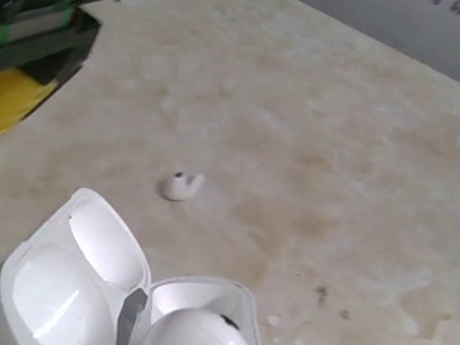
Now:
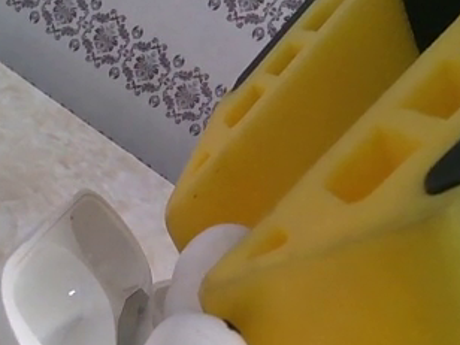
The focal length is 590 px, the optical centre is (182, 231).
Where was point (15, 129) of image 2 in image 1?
out of view
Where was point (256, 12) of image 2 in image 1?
out of view
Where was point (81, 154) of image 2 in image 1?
out of view
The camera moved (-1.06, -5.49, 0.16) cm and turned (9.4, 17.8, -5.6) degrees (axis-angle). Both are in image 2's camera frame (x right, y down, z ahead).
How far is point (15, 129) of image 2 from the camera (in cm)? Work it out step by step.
In image 1: out of view, so can't triangulate
Depth ≈ 55.7 cm
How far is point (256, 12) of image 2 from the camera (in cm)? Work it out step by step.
In image 1: out of view, so can't triangulate
Depth ≈ 64.8 cm
